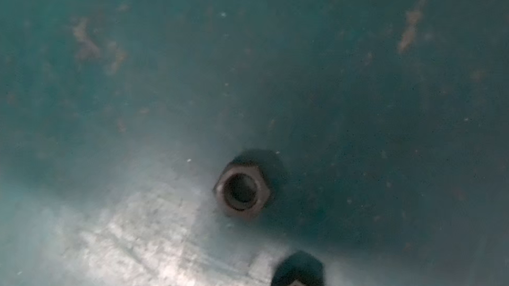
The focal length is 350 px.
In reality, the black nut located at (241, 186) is 1.9 cm wide.
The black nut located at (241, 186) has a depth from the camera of 13.1 cm.
